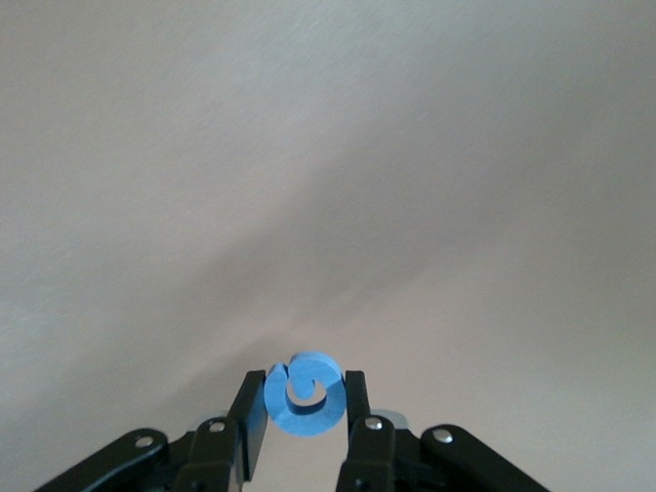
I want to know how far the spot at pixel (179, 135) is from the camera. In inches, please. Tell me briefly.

The camera is separated from the spot at pixel (179, 135) by 7.4 inches.

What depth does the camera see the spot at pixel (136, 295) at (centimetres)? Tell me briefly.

From the lens, the spot at pixel (136, 295) is about 19.5 centimetres away.

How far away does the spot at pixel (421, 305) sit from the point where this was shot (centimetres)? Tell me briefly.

Looking through the camera, the spot at pixel (421, 305) is about 24.2 centimetres away.

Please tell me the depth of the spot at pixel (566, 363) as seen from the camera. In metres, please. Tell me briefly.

The z-distance from the camera to the spot at pixel (566, 363) is 0.285 metres.

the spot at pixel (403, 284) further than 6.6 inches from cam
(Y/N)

Y

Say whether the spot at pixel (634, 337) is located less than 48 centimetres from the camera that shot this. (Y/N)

Y

